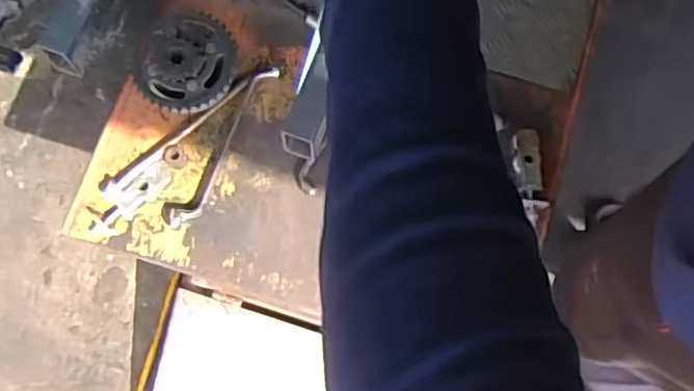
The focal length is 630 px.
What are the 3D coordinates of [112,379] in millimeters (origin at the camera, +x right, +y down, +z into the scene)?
(-437, 342, 1180)

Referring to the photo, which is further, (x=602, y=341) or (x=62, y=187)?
(x=62, y=187)

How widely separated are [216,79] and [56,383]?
2.368ft

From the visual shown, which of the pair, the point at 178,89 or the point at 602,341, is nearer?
the point at 602,341

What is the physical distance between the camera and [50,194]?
1.26 m

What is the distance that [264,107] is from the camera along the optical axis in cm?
86.1

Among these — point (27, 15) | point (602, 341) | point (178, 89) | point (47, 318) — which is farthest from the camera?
point (27, 15)

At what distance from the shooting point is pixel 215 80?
32.41 inches

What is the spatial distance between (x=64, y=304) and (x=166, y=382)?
0.28 meters

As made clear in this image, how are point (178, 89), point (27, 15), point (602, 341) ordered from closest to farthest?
point (602, 341) < point (178, 89) < point (27, 15)

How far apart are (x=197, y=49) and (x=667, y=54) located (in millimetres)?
1046

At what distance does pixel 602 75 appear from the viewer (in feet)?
4.36

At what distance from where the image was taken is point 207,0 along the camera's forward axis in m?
0.91

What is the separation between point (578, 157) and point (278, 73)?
2.270 feet

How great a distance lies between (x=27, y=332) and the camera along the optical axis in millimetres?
1217

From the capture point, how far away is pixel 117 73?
1.33 meters

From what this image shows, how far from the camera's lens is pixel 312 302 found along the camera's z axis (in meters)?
0.80

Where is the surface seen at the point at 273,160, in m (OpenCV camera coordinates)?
(-0.098, -0.047, 0.848)

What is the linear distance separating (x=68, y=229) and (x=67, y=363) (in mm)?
481

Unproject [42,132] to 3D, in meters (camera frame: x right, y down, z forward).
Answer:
(-0.625, -0.129, 1.297)

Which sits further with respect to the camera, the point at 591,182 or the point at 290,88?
the point at 591,182

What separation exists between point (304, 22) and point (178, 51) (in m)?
0.18

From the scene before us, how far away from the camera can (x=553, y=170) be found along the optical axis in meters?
0.84
